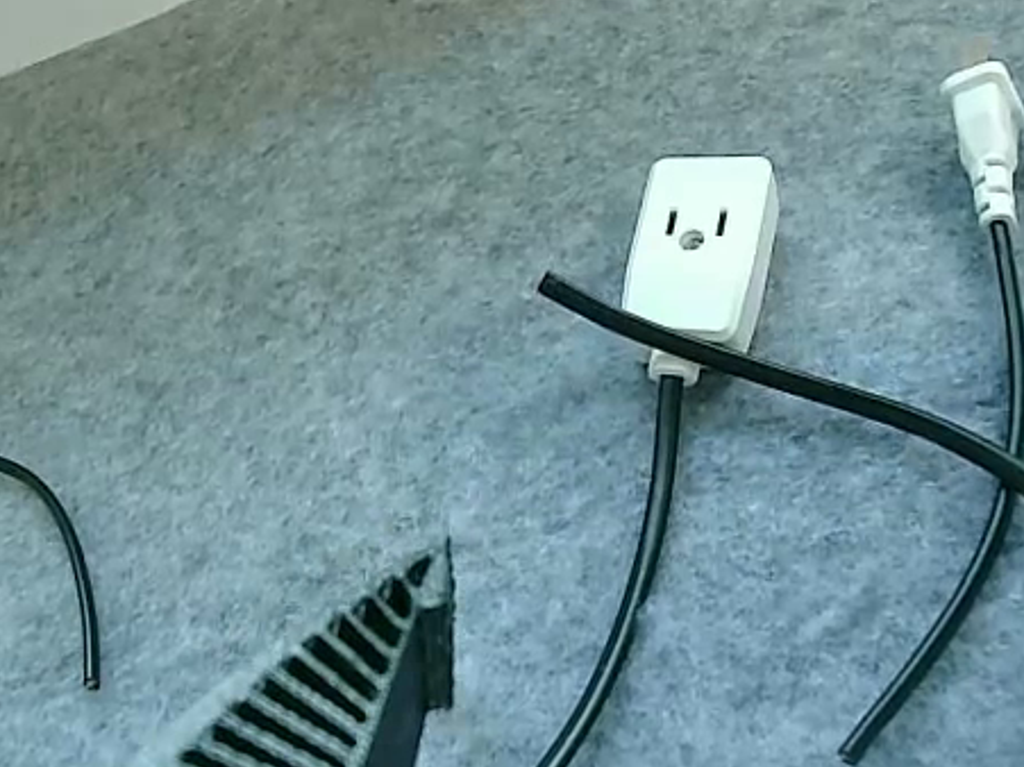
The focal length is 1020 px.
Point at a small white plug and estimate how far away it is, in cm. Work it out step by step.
Location: (988, 112)
Edge pixels: (973, 67), (1016, 219)
Size in pixels = sqrt((1016 - 973)^2 + (219 - 67)^2) = 158 px
Real size ≈ 3.7 cm
Depth = focal length * real size / size in pixels = 1020 * 3.7 / 158 = 23.9 cm
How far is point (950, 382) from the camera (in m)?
0.218
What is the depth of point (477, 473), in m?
0.242
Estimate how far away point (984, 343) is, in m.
0.220
